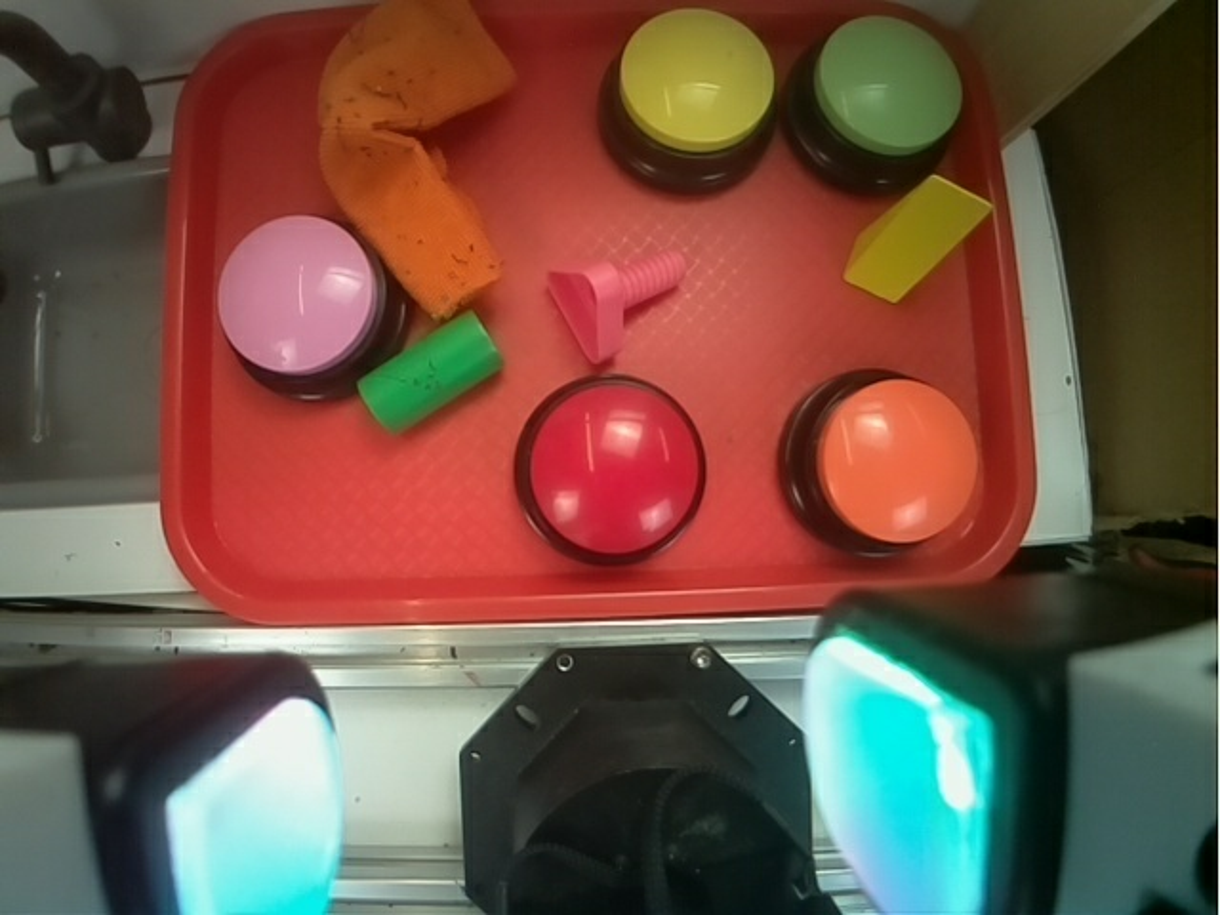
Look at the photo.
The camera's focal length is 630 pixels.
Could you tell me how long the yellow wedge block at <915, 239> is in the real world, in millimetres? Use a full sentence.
Physically, the yellow wedge block at <915, 239> is about 66 millimetres in length.

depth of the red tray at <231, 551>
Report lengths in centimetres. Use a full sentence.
From the viewpoint of this photo, the red tray at <231, 551> is 30.0 centimetres away.

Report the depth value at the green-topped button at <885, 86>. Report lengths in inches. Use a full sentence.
The green-topped button at <885, 86> sits 11.1 inches from the camera.

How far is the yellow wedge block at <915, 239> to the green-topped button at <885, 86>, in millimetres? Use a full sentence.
The direct distance between the yellow wedge block at <915, 239> and the green-topped button at <885, 86> works out to 77 millimetres.

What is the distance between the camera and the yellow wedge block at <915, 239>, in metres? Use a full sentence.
Seen from the camera, the yellow wedge block at <915, 239> lies at a depth of 0.275 metres.

